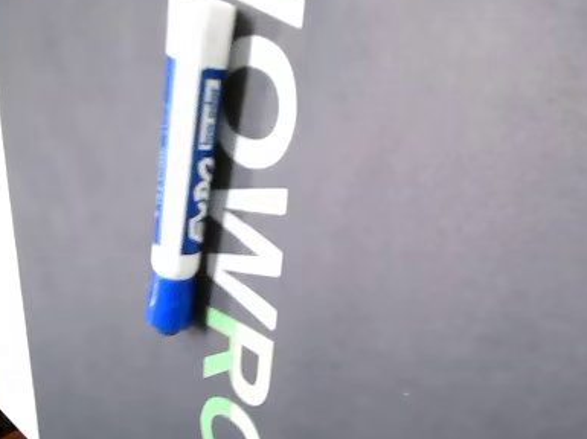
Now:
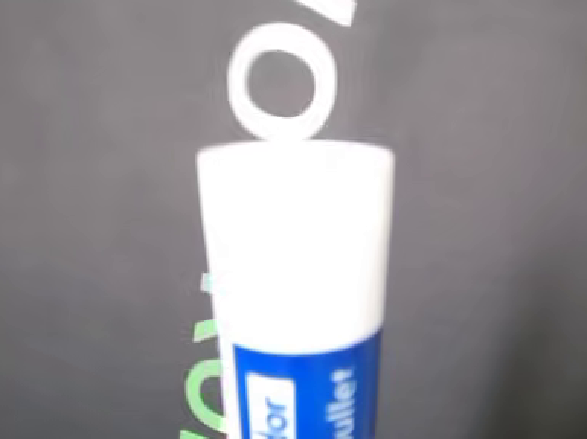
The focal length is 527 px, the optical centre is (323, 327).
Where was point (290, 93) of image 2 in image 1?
[257, 111]
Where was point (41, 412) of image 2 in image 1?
[110, 427]
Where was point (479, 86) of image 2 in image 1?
[441, 74]
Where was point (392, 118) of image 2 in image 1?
[351, 127]
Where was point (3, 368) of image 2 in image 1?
[86, 383]
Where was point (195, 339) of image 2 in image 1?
[203, 374]
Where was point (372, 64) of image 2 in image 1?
[327, 67]
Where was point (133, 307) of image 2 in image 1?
[159, 336]
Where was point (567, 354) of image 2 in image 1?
out of view
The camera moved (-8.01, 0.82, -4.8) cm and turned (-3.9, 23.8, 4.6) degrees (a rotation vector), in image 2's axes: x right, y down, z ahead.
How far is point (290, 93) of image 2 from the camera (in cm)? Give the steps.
Match in image 1: (257, 111)
Lens distortion: small
With the camera's turn undone = (257, 111) rotated by (3.9, -23.8, -4.6) degrees = (-24, 44)
Parallax in x = -24 - 290 = -314 px
Pixels from centre = -24 - 323 = -347 px
Depth = (focal length × move right - pixels from centre × move ahead) / parallax = (527 × (-8.01) - (-347) × (-4.8)) / (-314) = (-4221.27 - 1665.6) / (-314) = -5886.87 / (-314) = 18.7 cm
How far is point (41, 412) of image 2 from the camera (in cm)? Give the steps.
Match in image 1: (110, 427)
Lens distortion: small
With the camera's turn undone = (110, 427) rotated by (3.9, -23.8, -4.6) degrees = (-201, 448)
Parallax in x = -201 - 41 = -242 px
Pixels from centre = -201 - 323 = -524 px
Depth = (focal length × move right - pixels from centre × move ahead) / parallax = (527 × (-8.01) - (-524) × (-4.8)) / (-242) = (-4221.27 - 2515.2) / (-242) = -6736.47 / (-242) = 27.8 cm
